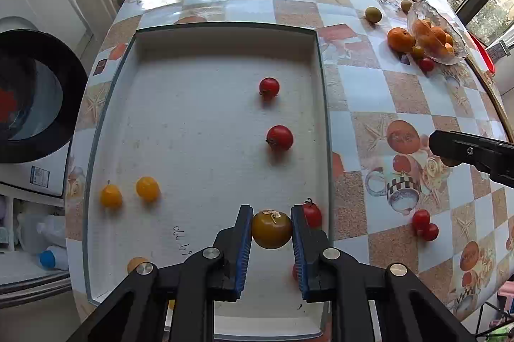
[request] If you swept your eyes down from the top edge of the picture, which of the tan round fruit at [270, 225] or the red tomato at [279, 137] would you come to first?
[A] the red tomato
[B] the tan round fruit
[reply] A
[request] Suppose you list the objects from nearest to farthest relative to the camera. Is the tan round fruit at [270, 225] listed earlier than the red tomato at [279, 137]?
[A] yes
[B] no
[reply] A
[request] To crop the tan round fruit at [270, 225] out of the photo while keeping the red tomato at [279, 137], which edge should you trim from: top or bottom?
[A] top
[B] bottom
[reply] B
